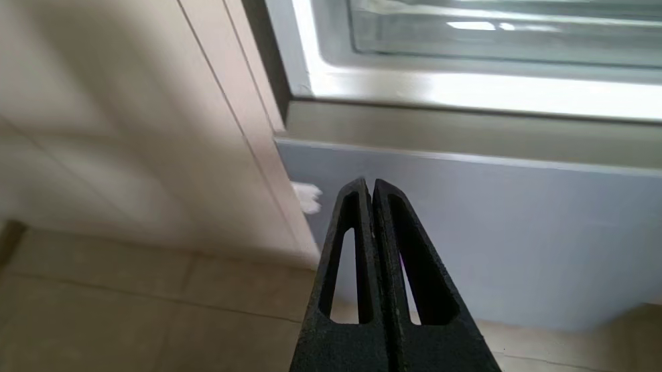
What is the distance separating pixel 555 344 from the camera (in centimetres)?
108.4

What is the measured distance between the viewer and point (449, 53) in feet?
1.586

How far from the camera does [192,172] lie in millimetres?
836

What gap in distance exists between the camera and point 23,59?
624 millimetres

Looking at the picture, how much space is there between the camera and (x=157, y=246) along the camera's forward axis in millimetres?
1318

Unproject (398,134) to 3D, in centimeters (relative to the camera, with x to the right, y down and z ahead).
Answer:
(7.8, -6.0, 51.1)

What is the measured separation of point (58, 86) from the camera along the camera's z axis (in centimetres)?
66.7

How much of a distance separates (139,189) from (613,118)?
0.863 m

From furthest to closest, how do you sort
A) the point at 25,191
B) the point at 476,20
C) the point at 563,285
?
the point at 25,191
the point at 563,285
the point at 476,20

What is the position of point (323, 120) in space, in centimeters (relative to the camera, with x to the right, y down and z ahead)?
(-0.9, -8.0, 53.2)

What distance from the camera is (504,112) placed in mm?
512

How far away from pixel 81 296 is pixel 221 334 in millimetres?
456

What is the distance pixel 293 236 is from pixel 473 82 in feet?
2.110

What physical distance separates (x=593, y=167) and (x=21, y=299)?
1.520 metres

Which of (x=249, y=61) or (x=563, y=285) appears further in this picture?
(x=563, y=285)

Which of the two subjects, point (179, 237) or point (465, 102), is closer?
point (465, 102)

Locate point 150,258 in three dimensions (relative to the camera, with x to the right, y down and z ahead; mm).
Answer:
(-543, 217, 1313)

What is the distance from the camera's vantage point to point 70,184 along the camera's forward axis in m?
0.991

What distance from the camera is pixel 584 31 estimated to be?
457mm

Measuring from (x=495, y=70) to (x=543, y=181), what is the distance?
142mm

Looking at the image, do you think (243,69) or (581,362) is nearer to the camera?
(243,69)

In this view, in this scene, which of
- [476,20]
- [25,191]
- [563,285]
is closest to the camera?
[476,20]

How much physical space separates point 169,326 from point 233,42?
0.953 metres
